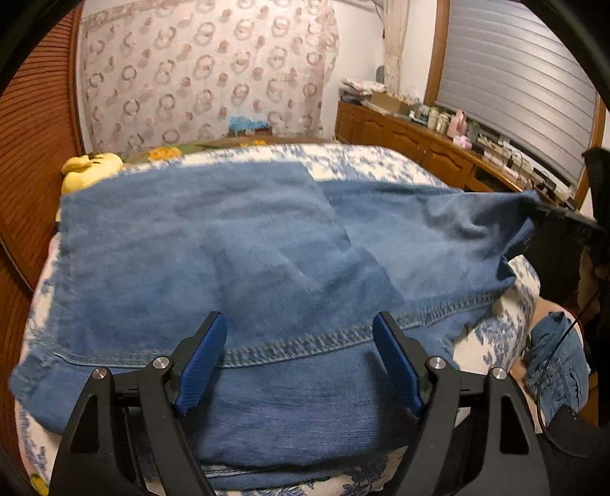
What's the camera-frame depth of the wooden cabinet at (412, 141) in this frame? Close to 132.7 cm.
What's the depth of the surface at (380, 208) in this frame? Close to 24.5 cm.
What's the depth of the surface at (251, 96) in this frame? Close to 160.3 cm.
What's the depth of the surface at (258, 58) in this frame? Close to 138.4 cm.
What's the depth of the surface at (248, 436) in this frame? Close to 8.0 cm.
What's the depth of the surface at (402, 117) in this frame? Close to 142.6 cm.
